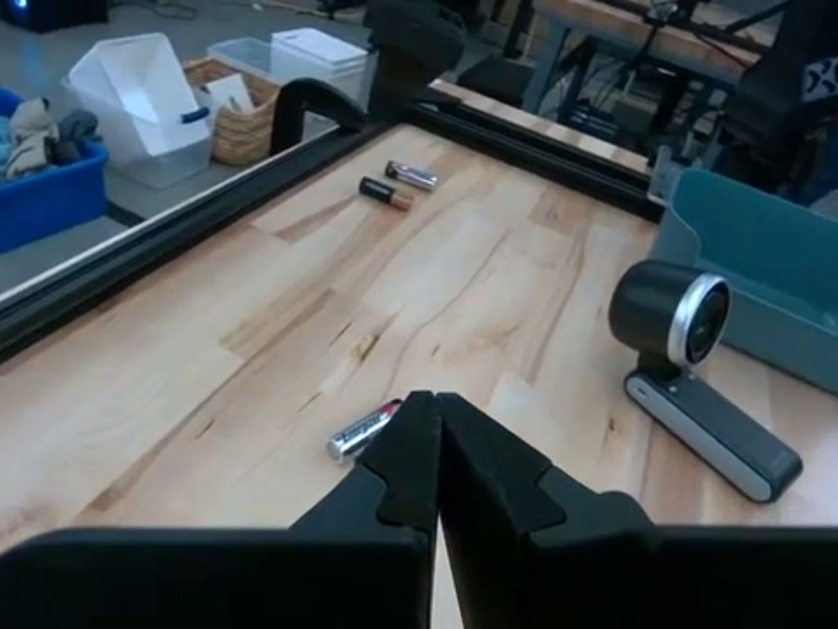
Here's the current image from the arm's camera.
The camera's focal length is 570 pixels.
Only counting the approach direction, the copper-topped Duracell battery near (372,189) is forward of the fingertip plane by 41.2 centimeters.
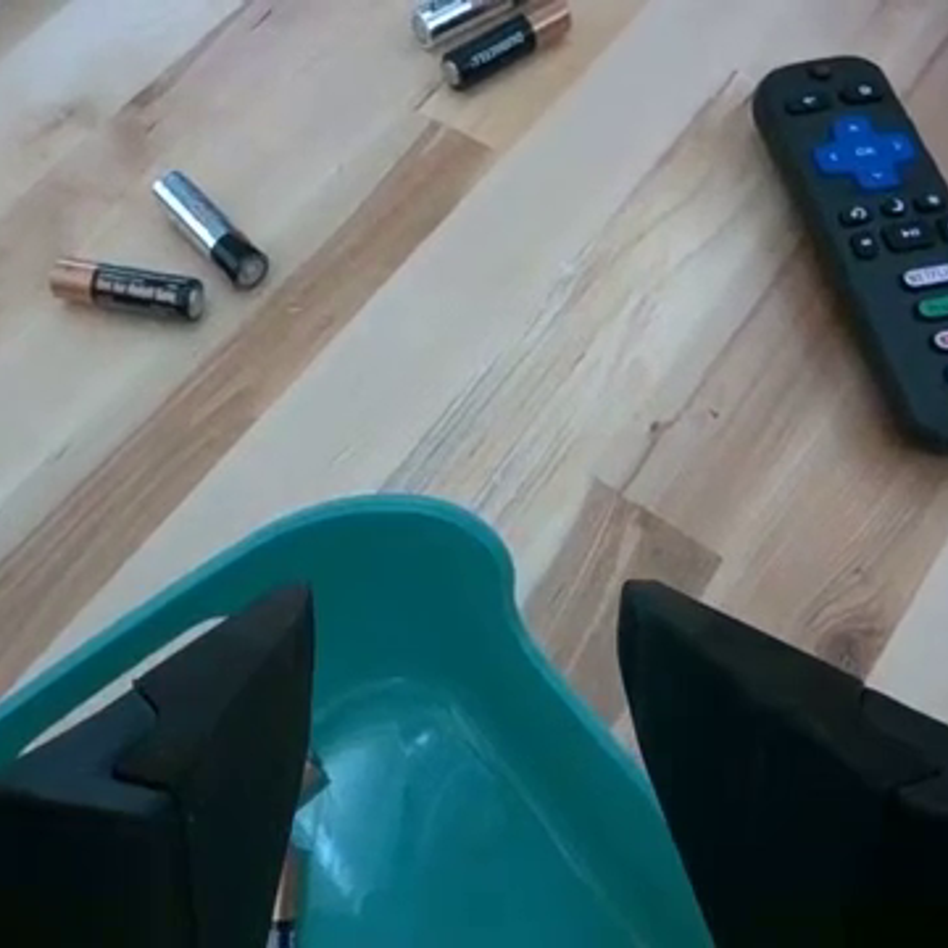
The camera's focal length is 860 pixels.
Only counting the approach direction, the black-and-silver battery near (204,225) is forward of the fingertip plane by 19.1 centimeters.
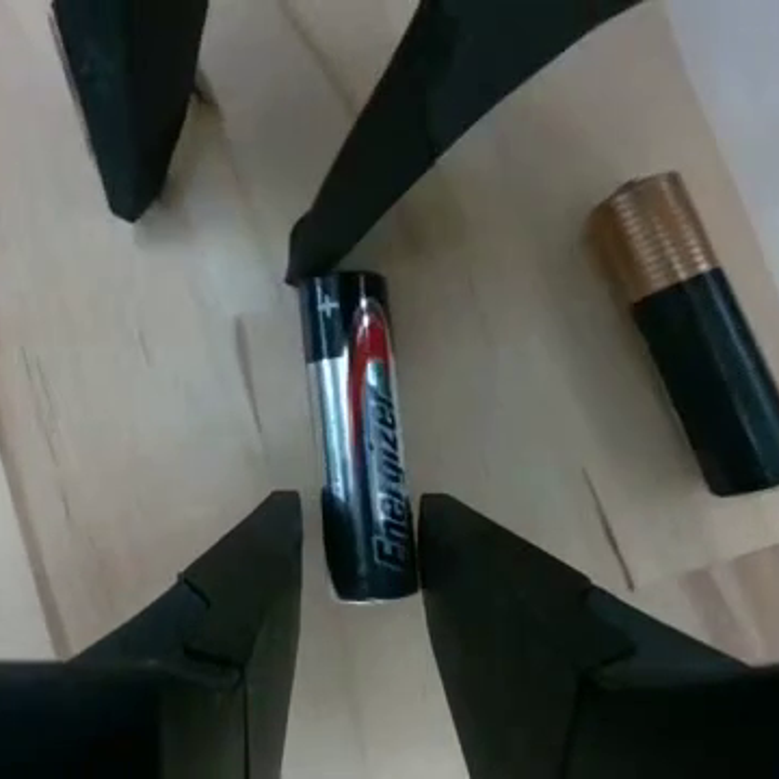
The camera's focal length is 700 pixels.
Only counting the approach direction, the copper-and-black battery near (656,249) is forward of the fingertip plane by 1.0 centimeters.
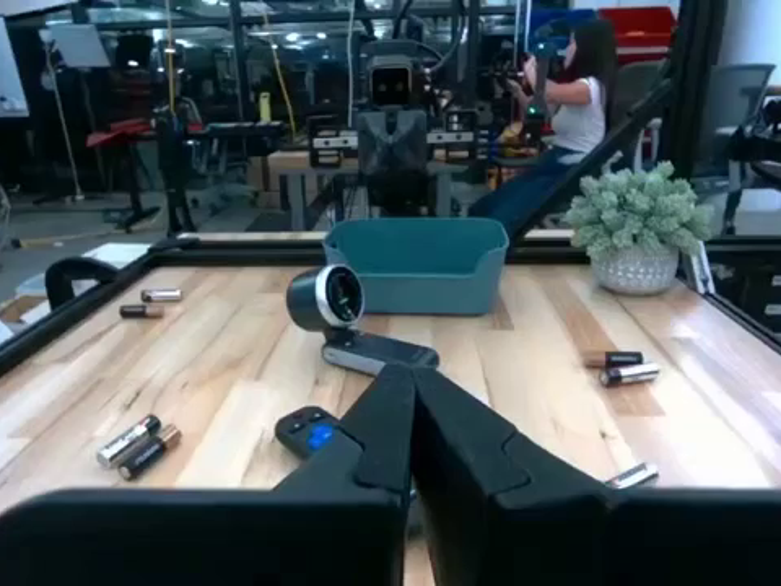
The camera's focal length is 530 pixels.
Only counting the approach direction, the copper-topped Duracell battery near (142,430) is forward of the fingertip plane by 23.3 centimeters.
